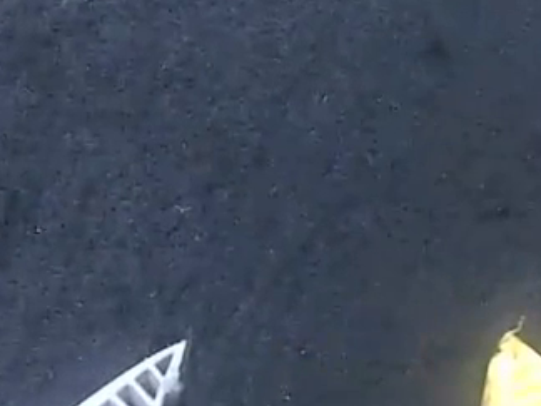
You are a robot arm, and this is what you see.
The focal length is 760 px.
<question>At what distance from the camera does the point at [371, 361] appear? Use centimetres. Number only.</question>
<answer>20.1</answer>
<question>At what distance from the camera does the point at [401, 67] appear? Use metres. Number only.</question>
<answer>0.259</answer>
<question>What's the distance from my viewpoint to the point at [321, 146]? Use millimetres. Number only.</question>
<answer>237</answer>
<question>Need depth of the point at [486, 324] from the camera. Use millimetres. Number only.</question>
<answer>211</answer>
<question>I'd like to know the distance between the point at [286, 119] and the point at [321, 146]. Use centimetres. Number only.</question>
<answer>1.4</answer>
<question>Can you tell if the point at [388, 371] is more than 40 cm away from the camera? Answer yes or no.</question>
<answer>no</answer>
